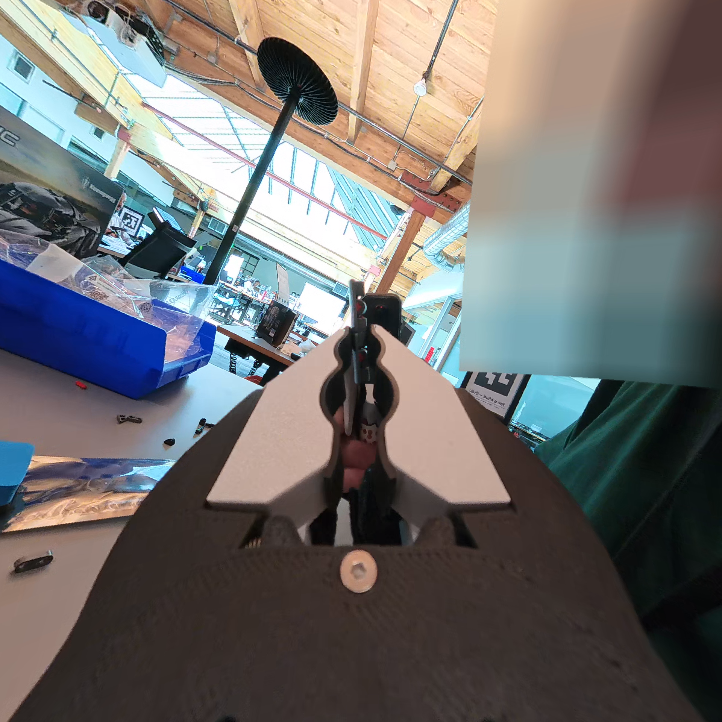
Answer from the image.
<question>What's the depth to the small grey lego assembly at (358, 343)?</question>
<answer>Roughly 5.4 in</answer>
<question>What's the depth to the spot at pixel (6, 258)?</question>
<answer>Roughly 13.7 in</answer>
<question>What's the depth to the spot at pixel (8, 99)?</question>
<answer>Roughly 180.3 in</answer>
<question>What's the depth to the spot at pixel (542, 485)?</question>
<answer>Roughly 2.6 in</answer>
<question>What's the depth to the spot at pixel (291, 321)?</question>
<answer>Roughly 73.8 in</answer>
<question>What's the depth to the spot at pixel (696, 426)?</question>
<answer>Roughly 8.1 in</answer>
